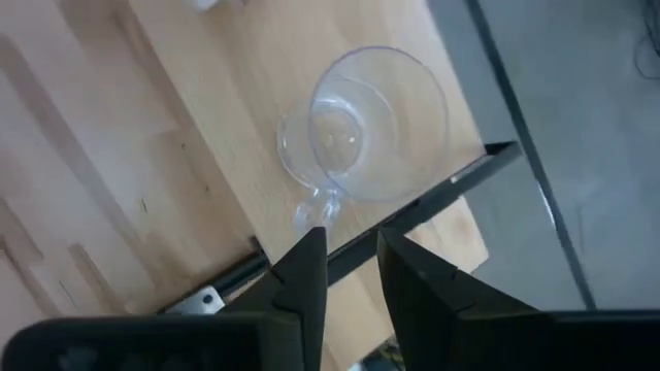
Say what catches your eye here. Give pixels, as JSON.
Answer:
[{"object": "clear cup", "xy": [361, 129]}]

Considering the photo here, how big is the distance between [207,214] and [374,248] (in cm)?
20.2

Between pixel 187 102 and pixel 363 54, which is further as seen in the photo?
pixel 363 54

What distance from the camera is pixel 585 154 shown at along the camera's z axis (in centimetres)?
183.2

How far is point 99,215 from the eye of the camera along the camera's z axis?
31.3cm

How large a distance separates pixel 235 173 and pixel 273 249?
0.182 ft

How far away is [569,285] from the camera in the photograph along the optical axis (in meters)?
1.802

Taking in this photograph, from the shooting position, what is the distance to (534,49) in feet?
5.577

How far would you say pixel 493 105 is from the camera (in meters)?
1.608

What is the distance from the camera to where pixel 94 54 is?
1.016 feet

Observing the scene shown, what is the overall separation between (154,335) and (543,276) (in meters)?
2.099

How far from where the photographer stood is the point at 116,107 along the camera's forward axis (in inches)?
12.45

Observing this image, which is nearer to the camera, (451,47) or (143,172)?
(143,172)

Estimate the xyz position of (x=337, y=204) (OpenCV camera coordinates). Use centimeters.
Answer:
(0.7, 1.4, 23.7)

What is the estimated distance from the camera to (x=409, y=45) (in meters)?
0.256

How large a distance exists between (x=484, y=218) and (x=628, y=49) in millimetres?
1427

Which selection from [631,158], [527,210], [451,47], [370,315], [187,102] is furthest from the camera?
[631,158]

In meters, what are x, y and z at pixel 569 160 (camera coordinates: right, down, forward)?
(1.298, -0.133, 1.792)
